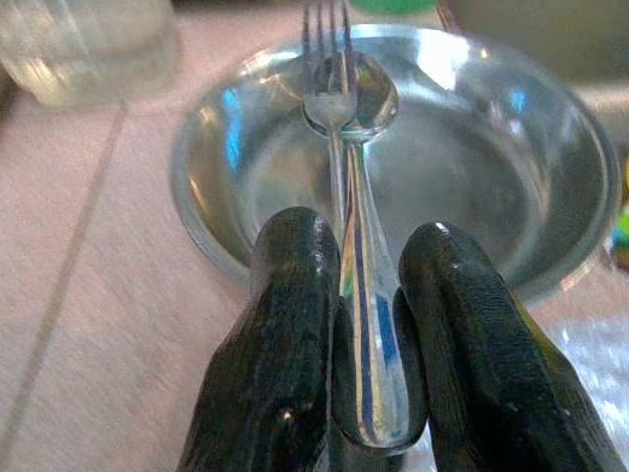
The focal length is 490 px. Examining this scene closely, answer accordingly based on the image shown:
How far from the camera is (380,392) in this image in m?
0.08

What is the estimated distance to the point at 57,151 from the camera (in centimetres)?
23.5

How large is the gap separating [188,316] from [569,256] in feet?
0.42

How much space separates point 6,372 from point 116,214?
0.229 ft

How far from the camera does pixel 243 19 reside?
293mm

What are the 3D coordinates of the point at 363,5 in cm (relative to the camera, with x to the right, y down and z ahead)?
(3.0, -14.2, 29.1)

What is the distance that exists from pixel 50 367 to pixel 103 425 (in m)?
0.03

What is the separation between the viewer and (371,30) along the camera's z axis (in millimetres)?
217

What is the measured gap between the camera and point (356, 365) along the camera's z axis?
0.08 metres

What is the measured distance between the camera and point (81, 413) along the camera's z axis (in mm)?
157

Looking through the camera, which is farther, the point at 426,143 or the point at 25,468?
the point at 426,143

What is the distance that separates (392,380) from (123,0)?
0.23m

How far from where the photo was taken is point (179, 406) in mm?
156

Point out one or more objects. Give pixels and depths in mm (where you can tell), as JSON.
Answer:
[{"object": "spoon", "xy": [365, 279]}, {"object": "steel bowl", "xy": [528, 157], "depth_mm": 197}]

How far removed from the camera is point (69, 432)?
15.4 centimetres

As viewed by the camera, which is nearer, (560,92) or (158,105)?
(560,92)

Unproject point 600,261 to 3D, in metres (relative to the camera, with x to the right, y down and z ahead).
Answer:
(0.109, 0.010, 0.180)

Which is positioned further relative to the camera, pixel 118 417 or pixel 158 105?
pixel 158 105
